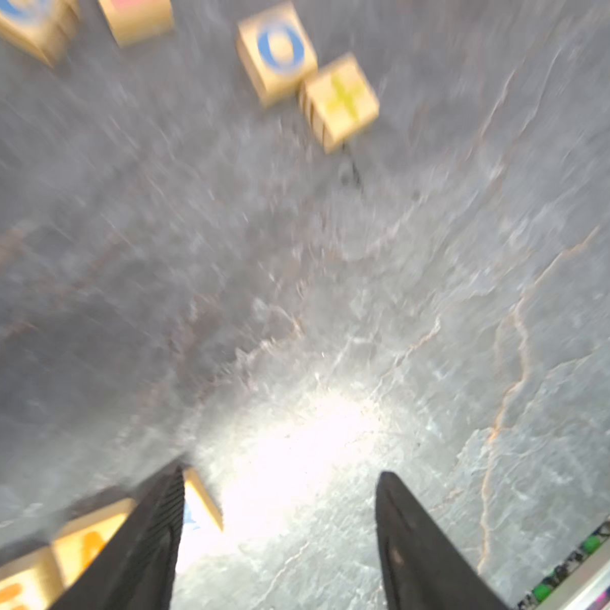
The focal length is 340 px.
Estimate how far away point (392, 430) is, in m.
0.182
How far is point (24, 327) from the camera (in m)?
0.155
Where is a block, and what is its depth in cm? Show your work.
Position in the image: (274, 49)
Opposite edges: (245, 68), (308, 38)
Span in pixels = sqrt((308 - 245)^2 + (68 - 38)^2) = 70 px
Physical span: about 3.3 cm
Distance from the camera = focal length * physical span / span in pixels = 340 * 3.3 / 70 = 16.0 cm
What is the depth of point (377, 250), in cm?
18.4
